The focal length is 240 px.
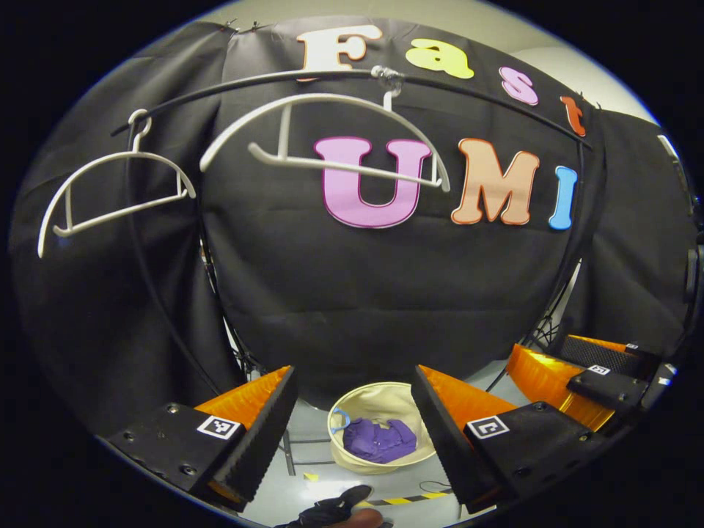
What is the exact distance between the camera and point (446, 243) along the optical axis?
2.108ft

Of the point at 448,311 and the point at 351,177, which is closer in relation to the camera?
the point at 351,177

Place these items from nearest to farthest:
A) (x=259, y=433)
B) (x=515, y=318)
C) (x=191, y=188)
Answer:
(x=259, y=433), (x=191, y=188), (x=515, y=318)

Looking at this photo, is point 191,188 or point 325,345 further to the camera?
point 325,345

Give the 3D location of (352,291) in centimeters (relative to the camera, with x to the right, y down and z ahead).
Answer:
(0.1, 9.3, 69.1)

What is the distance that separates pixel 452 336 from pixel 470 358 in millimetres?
220

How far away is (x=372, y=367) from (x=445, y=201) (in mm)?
717

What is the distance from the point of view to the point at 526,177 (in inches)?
20.99

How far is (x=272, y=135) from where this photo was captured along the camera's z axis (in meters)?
0.502

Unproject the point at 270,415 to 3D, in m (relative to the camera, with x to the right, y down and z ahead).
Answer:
(-0.040, 0.082, 0.085)

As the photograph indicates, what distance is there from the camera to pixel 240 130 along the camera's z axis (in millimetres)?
479

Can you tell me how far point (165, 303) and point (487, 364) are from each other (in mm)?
1268

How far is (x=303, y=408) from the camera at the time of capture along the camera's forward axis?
0.980 metres

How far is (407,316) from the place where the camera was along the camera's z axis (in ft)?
2.412

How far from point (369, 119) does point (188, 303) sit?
2.429ft

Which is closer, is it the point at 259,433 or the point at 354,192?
the point at 259,433

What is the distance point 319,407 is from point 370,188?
1.099 metres

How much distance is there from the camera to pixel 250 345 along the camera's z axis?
755 millimetres

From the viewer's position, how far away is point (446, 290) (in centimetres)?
70.4

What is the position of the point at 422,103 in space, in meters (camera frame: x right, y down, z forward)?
(0.186, -0.494, 0.472)

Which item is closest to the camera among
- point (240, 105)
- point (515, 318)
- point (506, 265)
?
point (240, 105)

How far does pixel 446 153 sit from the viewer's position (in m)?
0.528

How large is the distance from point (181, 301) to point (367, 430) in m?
0.724
